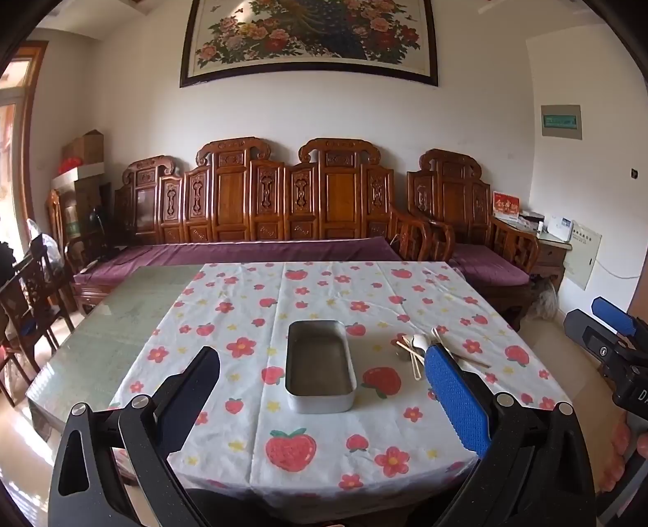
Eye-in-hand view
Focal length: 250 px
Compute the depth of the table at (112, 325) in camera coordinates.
The table at (112, 325) sits about 55.0 cm away.
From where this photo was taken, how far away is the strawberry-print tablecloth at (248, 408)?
I'd say 38.6 cm.
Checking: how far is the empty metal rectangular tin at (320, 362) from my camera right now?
The depth is 50.4 cm.
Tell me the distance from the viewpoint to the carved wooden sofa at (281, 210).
156.3 cm.
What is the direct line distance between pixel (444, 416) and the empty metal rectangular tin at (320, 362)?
My estimate is 27.6 cm.
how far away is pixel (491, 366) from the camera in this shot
That's 46.4 cm.
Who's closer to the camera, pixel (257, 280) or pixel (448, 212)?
Pretty sure it's pixel (257, 280).
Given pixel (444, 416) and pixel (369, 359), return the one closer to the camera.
Pixel (444, 416), I think.
